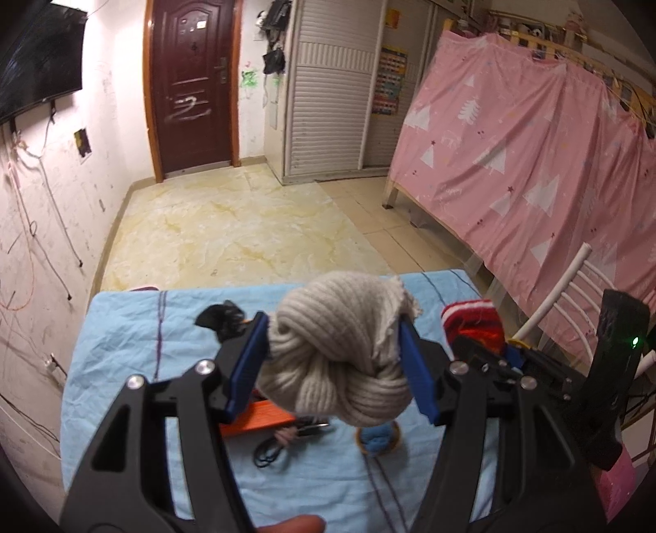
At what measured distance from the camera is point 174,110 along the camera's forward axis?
5.522ft

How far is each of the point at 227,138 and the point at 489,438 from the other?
2.667m

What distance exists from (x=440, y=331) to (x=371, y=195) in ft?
6.474

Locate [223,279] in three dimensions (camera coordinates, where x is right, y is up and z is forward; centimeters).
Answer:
(-58.1, -11.1, 127.3)

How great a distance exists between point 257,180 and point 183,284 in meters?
1.256

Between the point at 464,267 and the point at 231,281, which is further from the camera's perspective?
the point at 464,267

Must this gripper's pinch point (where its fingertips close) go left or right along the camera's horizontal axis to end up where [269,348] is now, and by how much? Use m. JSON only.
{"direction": "left", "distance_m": 0.028}

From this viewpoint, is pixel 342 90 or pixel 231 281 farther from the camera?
pixel 342 90

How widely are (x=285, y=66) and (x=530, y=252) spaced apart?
6.424 feet

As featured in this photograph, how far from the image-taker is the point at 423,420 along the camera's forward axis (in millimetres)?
204

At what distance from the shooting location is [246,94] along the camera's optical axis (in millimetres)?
1888

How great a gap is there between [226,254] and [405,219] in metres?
1.330

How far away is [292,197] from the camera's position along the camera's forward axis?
6.419 ft

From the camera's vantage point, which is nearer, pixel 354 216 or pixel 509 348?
pixel 509 348

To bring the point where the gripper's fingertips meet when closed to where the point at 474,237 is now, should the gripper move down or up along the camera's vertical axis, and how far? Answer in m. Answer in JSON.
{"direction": "up", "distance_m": 0.160}

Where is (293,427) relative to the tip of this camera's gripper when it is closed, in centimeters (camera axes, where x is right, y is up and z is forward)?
(-3.2, -10.7, 4.7)

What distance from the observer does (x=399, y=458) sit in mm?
174

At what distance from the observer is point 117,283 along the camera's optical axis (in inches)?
43.51

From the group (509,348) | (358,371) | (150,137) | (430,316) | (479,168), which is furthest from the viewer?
(150,137)

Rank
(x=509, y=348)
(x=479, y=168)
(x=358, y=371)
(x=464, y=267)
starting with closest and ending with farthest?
(x=358, y=371)
(x=509, y=348)
(x=479, y=168)
(x=464, y=267)

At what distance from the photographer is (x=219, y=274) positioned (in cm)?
129.4

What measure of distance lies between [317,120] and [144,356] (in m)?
2.029

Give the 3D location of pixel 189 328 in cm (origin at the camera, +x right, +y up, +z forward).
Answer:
(-16.3, -7.9, 24.9)

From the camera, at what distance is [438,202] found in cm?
149.7

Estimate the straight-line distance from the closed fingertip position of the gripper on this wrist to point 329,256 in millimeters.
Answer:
1374

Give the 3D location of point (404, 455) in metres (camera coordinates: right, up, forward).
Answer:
(0.068, -0.183, 0.176)

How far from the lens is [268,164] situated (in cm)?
240.0
